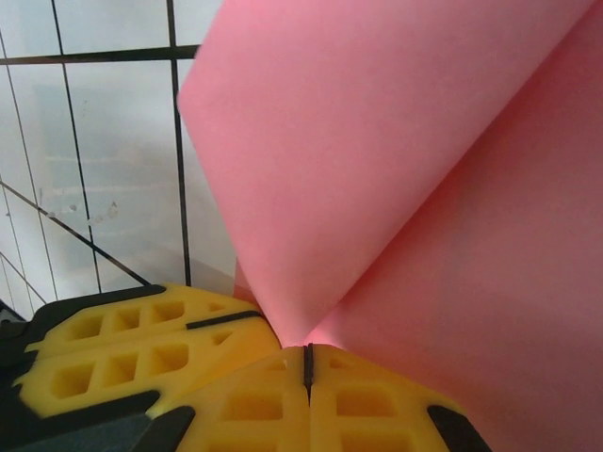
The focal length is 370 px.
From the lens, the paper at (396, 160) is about 0.077 meters away.
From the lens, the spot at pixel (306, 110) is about 0.089 meters away.
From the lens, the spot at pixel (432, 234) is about 0.077 meters away.
